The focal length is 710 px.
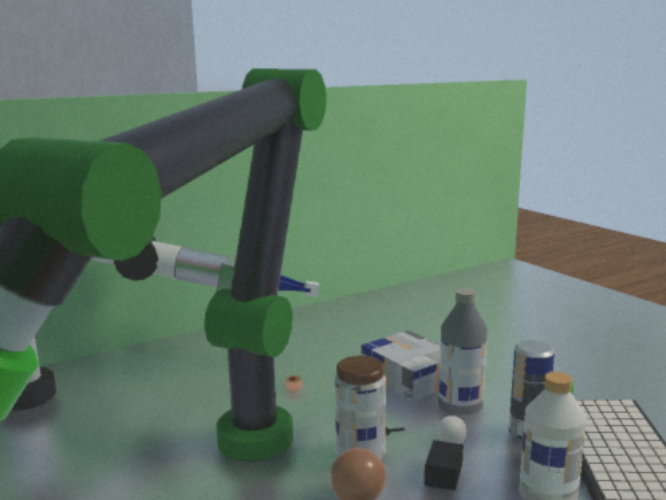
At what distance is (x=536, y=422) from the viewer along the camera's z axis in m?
0.800

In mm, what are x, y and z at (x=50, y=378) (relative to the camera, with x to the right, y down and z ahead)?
(-435, 199, 1102)

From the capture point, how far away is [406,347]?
114.6cm

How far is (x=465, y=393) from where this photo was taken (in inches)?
40.35

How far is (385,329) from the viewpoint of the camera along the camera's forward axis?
136.1 centimetres

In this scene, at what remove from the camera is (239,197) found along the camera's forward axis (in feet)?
4.448

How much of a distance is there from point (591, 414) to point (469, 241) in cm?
76.6

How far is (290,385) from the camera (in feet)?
3.673

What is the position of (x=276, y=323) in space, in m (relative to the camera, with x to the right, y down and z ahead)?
(-0.071, 0.094, 0.903)

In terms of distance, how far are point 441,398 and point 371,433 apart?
193 millimetres

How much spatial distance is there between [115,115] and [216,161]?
1.965 ft

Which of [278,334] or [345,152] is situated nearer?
[278,334]

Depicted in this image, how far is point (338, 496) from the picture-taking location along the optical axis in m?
0.816

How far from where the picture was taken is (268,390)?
0.931 m

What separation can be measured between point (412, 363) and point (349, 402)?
22.8cm
